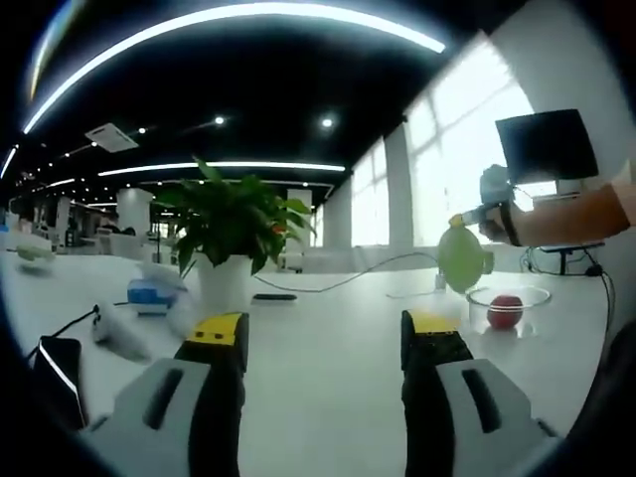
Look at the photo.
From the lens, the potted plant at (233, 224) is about 0.37 m away.
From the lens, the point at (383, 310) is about 0.45 m away.
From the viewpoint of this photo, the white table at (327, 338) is 0.30 m away.
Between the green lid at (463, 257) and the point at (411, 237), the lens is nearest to the green lid at (463, 257).
